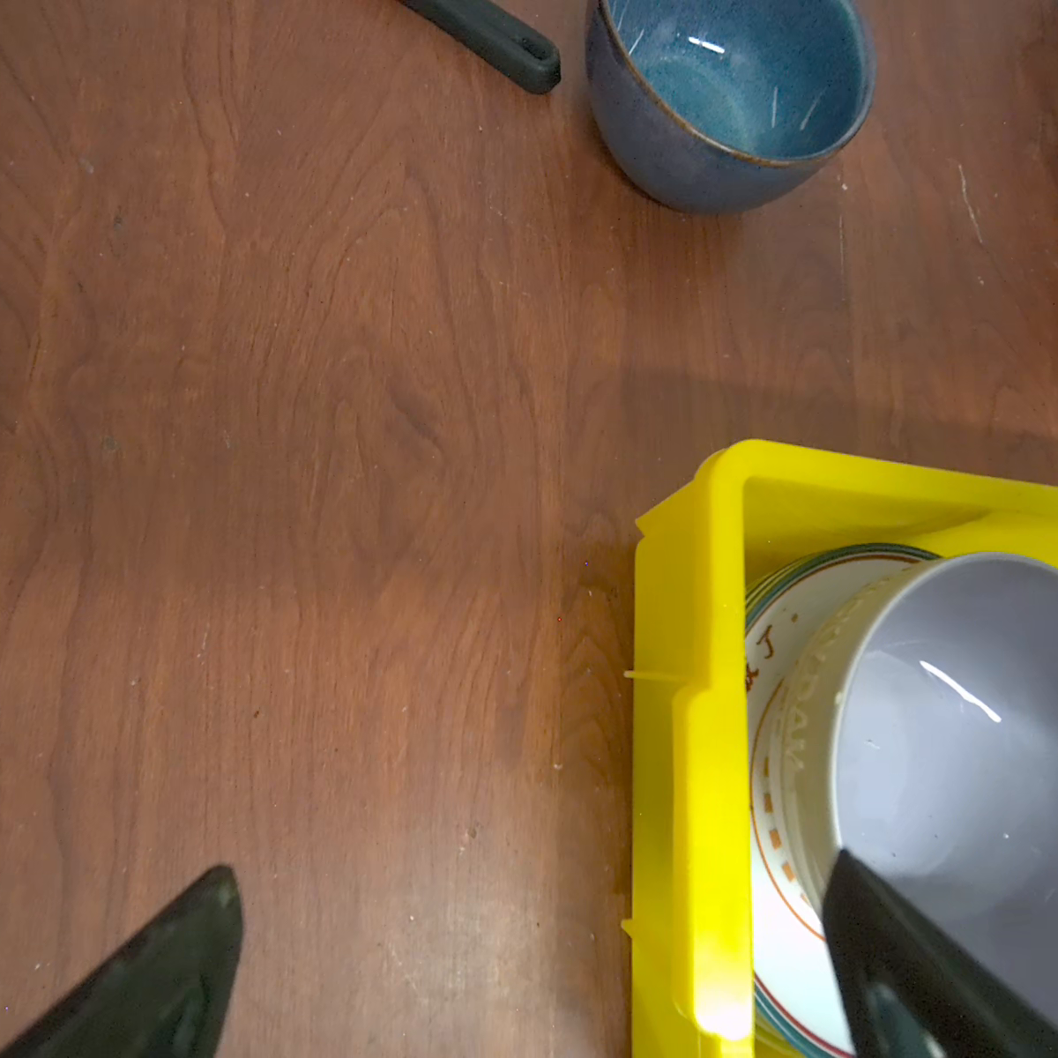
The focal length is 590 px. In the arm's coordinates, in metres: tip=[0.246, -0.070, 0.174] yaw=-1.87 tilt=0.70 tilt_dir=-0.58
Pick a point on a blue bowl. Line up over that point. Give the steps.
Blue bowl: at (730, 85)
Where the gripper would land: (441, 761)
Error right in the image ≈ 0.152 m
Error up in the image ≈ 0.339 m
Image right, in the arm's axes = (cos(yaw), sin(yaw)) = (cos(-1.87), sin(-1.87)) = (-0.295, -0.956)
Image up, in the arm's axes = (-sin(yaw), cos(yaw)) = (0.956, -0.295)
Move = error right × image right + error up × image up = 0.152 × (-0.295, -0.956) + 0.339 × (0.956, -0.295) = (0.279, -0.245) m
Goal = tip + move = (0.246, -0.070) + (0.279, -0.245) = (0.525, -0.315) m
Length of the move = √(0.279² + (-0.245)²) = 0.371 m
Already lined up (within 0.02 m)? 0.371 ≥ 0.02, so no
